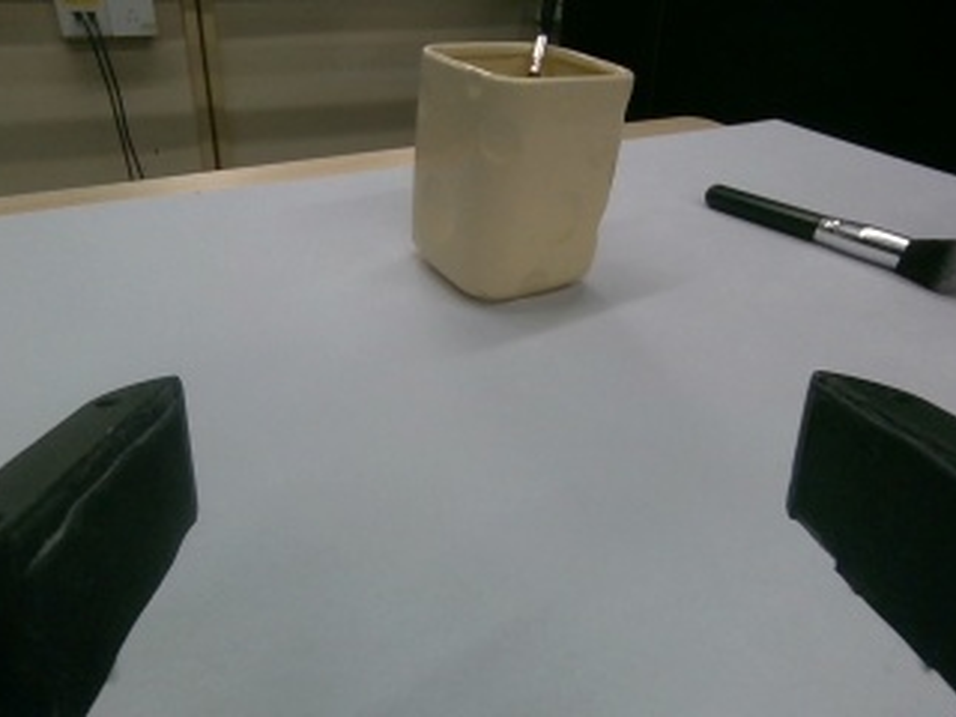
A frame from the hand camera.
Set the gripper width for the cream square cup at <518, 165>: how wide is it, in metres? 0.096 metres
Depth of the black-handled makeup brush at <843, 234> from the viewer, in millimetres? 405 millimetres
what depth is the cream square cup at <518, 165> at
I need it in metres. 0.282 metres
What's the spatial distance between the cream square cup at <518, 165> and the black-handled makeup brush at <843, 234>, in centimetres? 25.4 centimetres
